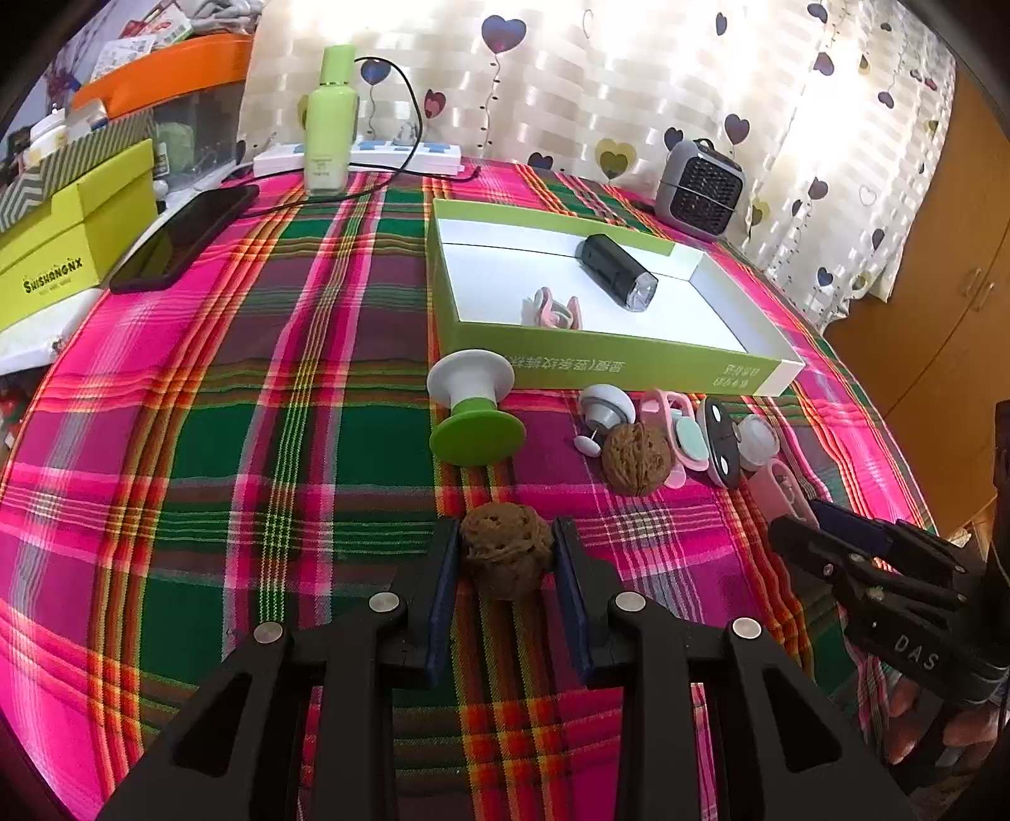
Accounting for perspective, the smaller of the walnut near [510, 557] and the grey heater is the walnut.
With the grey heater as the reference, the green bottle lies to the left in the picture.
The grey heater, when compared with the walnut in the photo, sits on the right.
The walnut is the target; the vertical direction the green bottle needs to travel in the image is down.
